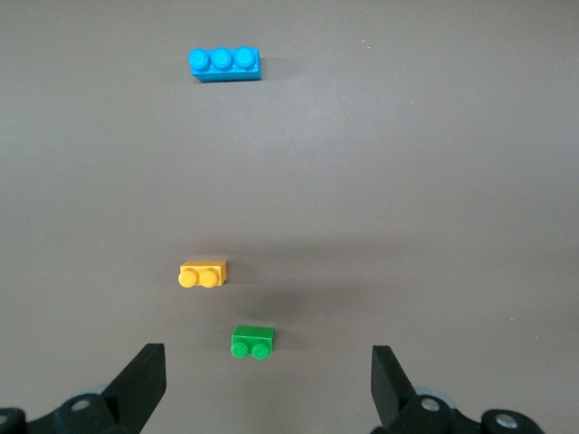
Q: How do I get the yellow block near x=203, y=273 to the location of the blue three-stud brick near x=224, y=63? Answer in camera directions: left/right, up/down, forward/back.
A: right: 4.0 centimeters, up: 29.0 centimeters, back: 4.4 centimeters
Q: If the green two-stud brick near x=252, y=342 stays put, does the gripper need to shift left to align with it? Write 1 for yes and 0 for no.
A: 1
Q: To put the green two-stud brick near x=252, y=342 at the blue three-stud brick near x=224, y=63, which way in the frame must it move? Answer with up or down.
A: up
